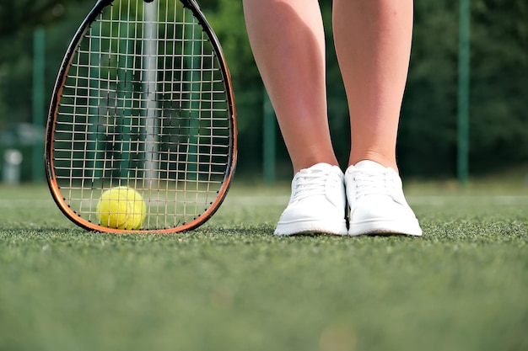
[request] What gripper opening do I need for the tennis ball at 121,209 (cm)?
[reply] Somewhere near 7.2 cm.
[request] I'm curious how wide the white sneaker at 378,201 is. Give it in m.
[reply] It measures about 0.089 m.
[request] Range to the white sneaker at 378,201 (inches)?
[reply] I'd estimate 57.5 in.
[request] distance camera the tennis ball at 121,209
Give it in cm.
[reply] I'd estimate 167.7 cm.
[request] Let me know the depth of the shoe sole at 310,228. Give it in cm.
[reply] 147.1 cm from the camera.
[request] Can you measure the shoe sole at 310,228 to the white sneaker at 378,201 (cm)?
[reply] Somewhere around 9.3 cm.
